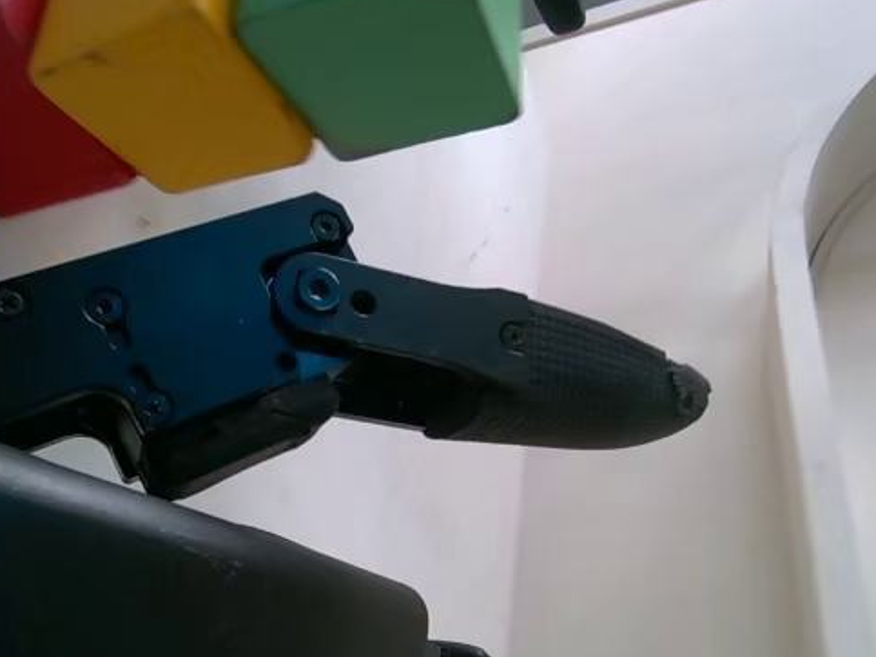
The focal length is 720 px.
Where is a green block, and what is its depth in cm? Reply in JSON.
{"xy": [387, 66], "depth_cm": 15.0}
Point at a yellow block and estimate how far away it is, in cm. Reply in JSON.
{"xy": [142, 60], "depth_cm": 14.8}
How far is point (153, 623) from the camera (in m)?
0.063
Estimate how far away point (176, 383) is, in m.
0.088
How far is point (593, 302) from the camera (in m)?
0.789
